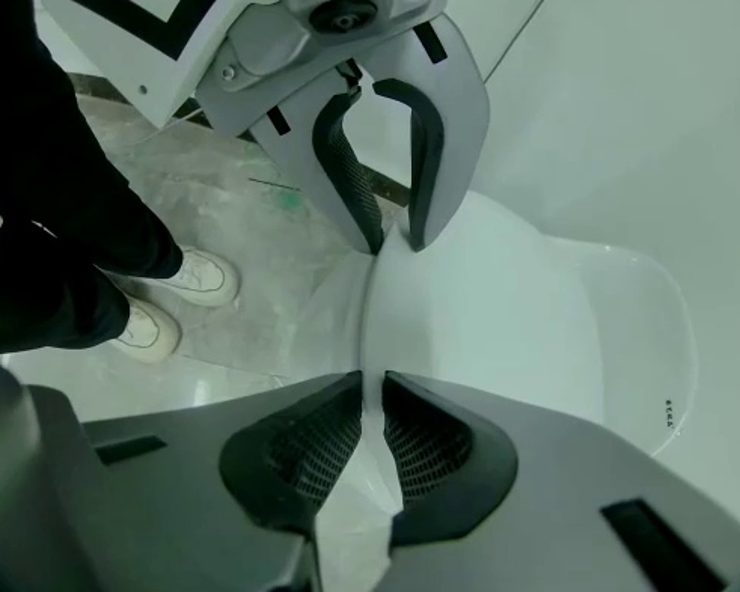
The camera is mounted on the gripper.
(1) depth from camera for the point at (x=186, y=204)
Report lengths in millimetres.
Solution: 457 mm.
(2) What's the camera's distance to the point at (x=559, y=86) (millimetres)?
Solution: 292 mm.
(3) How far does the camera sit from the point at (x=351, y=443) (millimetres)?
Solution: 108 mm.
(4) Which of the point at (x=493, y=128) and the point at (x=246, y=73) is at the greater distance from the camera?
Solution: The point at (x=493, y=128).
